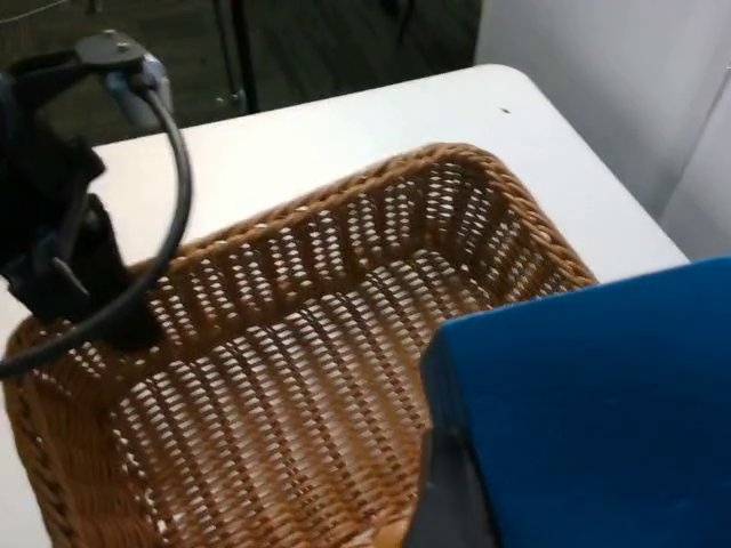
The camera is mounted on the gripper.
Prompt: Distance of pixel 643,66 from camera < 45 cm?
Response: no

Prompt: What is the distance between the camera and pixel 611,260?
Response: approximately 63.7 cm

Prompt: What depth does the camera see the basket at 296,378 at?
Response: approximately 47.9 cm

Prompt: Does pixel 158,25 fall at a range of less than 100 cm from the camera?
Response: no

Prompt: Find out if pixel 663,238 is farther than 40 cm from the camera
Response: yes

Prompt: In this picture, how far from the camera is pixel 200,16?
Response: approximately 204.3 cm

